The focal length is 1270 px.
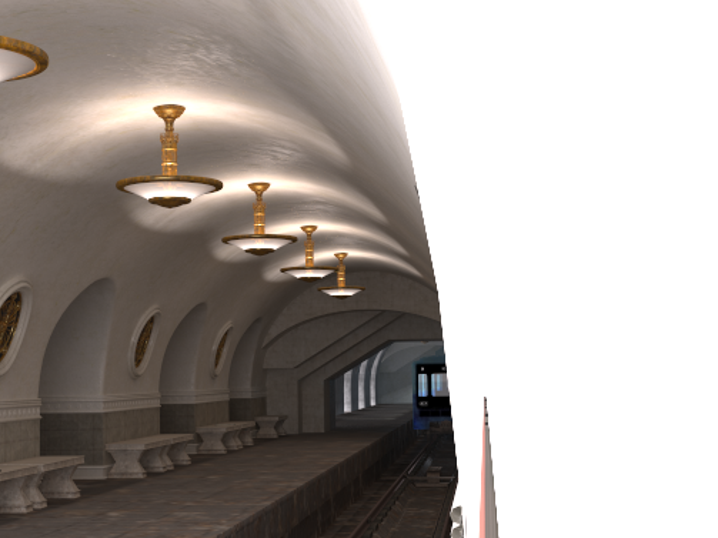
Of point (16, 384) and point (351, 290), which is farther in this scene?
point (351, 290)

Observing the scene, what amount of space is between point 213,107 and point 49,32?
2822 mm

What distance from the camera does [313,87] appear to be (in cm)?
873

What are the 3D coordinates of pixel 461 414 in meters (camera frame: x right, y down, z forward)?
(0.20, 0.29, 2.51)

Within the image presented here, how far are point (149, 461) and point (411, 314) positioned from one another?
14350mm

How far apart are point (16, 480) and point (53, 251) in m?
2.72

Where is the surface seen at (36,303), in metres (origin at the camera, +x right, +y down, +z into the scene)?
(-3.91, 0.41, 15.19)

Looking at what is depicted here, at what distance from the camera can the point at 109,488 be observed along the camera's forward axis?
16.8 m

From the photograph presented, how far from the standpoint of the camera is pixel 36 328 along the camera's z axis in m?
15.5

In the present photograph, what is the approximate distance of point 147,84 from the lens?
11028mm

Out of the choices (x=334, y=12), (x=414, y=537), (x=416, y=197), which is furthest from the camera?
(x=414, y=537)

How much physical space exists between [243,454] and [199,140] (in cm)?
1153

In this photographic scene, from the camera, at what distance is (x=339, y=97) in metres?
8.10

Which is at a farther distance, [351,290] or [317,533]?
[351,290]

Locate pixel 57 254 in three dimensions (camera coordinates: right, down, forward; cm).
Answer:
(-360, -17, 1500)

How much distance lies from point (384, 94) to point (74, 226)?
417 inches

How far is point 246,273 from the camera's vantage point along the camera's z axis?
24.2 metres

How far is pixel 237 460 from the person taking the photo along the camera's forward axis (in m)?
22.3

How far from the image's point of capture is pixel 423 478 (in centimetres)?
2942

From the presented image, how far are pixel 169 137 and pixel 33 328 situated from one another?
4605 mm

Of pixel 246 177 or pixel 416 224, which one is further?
pixel 246 177

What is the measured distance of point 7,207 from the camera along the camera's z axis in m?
12.8

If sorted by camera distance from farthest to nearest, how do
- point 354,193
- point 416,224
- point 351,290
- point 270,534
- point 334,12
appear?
point 351,290 > point 354,193 > point 270,534 > point 416,224 > point 334,12
